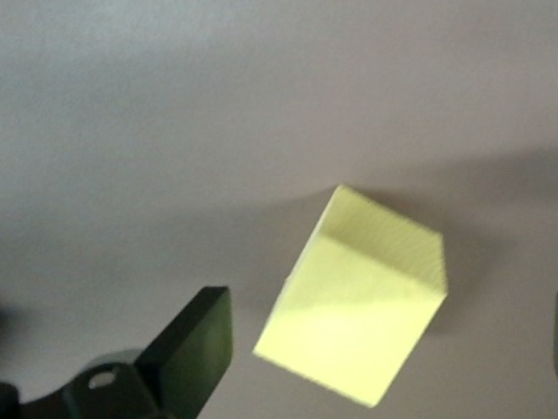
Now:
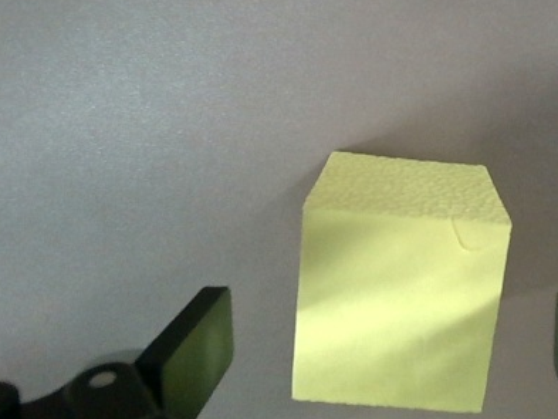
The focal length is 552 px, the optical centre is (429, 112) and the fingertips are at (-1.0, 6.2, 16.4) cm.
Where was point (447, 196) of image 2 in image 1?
[410, 257]
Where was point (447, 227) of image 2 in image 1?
[404, 281]
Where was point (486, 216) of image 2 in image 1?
[431, 283]
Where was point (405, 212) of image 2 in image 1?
[380, 260]
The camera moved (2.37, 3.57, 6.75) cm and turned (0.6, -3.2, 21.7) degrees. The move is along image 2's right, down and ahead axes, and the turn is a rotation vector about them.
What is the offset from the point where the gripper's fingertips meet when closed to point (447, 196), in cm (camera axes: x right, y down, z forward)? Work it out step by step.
Same point in image 1: (410, 257)
Lens distortion: small
Corrected for the turn = (410, 257) rotated by (-0.6, 3.2, -21.7) degrees = (496, 254)
Shift in y = 254 - 196 = 58 px
Pixels from centre = 254 - 112 = 142 px
Depth = (focal length * move down - pixels from centre * move ahead) / shift = (552 * 3.57 - 142 * 6.75) / 58 = (1970.64 - 958.5) / 58 = 1012.14 / 58 = 17.5 cm
Right of the camera = (x - centre x) * depth / focal length = (447 - 429) * 17.5 / 552 = 0.6 cm
Down from the camera = (y - centre y) * depth / focal length = (196 - 112) * 17.5 / 552 = 2.7 cm
Offset = (right, down, depth) - fingertips = (0.6, 2.7, 17.5) - (-1.0, 6.2, 16.4) = (1.6, -3.5, 1.1) cm
If I closed now, would that point be between the fingertips? no
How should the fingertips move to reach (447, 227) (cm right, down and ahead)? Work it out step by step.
Same point in image 1: (404, 281)
Lens distortion: small
Corrected for the turn = (404, 281) rotated by (-0.6, 3.2, -21.7) degrees = (500, 279)
Shift in x = 500 - 447 = 53 px
Pixels from centre = 500 - 429 = 71 px
Depth = (focal length * move right - pixels from centre * move ahead) / shift = (552 * 2.37 - 71 * 6.75) / 53 = (1308.24 - 479.25) / 53 = 828.99 / 53 = 15.6 cm
Right of the camera = (x - centre x) * depth / focal length = (447 - 429) * 15.6 / 552 = 0.5 cm
Down from the camera = (y - centre y) * depth / focal length = (227 - 112) * 15.6 / 552 = 3.2 cm
Offset = (right, down, depth) - fingertips = (0.5, 3.2, 15.6) - (-1.0, 6.2, 16.4) = (1.5, -3.0, -0.8) cm
If I closed now, would that point be between the fingertips? no
